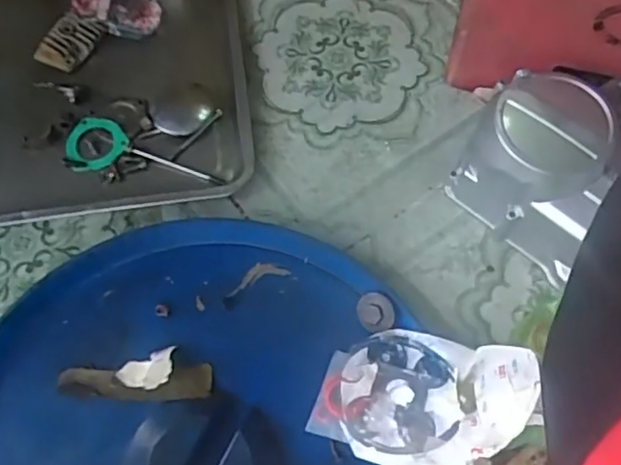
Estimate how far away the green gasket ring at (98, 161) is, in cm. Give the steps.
Edge pixels: (65, 144), (129, 143)
Physical size ≈ 7.0 cm
Size in pixels = √((129 - 65)² + (144 - 143)²) = 64 px
Focal length ≈ 610 px
Distance = focal length · physical size / size in pixels = 610 · 7.0 / 64 = 66.7 cm
